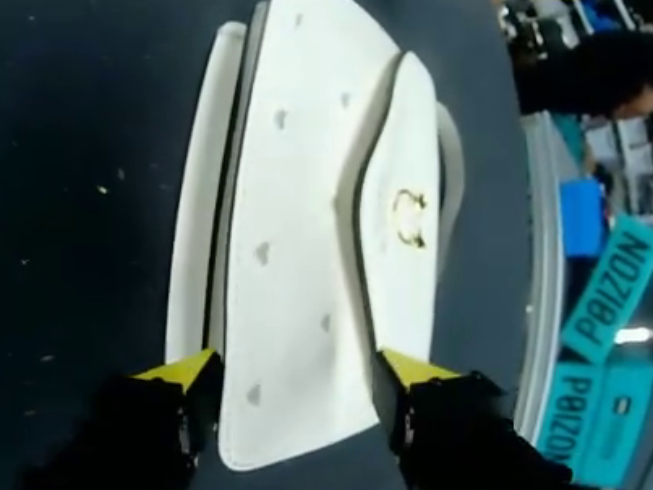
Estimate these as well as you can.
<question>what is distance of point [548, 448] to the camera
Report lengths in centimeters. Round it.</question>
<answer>68</answer>
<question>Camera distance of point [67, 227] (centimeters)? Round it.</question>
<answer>11</answer>
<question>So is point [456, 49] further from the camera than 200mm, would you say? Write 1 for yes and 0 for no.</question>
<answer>1</answer>
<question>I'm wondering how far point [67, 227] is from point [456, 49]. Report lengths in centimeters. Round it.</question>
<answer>42</answer>
